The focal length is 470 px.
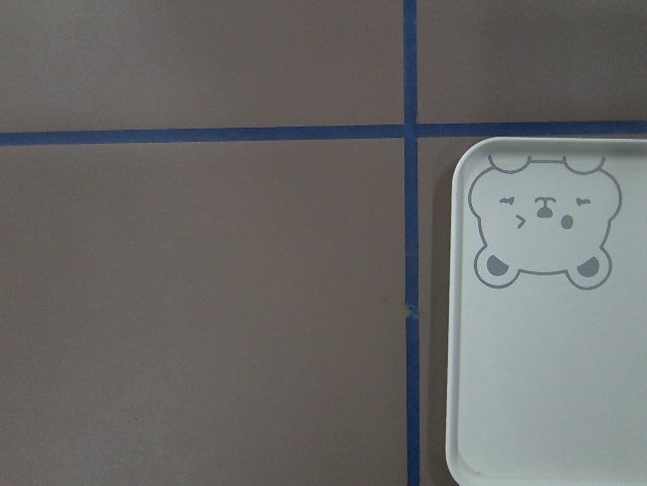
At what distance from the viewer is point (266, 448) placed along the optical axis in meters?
0.364

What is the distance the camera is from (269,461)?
0.364 m

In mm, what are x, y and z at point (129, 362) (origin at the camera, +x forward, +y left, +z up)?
(367, 151, -91)

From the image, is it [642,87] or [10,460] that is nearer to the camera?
[642,87]

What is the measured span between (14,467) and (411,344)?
33.0cm

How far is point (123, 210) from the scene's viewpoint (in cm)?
36.2

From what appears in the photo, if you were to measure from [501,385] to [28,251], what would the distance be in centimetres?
37.8

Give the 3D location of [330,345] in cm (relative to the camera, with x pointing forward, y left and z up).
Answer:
(36.0, -0.5, -7.7)

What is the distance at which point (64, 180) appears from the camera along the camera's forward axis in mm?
363

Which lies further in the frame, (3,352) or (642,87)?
(3,352)

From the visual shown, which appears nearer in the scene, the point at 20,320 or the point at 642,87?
the point at 642,87

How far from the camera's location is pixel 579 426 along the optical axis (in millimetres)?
354

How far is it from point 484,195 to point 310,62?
164 millimetres

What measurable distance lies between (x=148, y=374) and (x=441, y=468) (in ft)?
0.779

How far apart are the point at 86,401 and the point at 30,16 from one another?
301 millimetres

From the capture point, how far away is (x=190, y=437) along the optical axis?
0.366m

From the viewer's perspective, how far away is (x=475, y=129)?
0.351 metres

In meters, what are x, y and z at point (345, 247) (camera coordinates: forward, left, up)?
(0.358, -0.016, -0.001)

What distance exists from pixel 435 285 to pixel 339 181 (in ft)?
0.350

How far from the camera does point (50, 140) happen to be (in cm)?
36.2

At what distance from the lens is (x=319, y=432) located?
1.189 ft
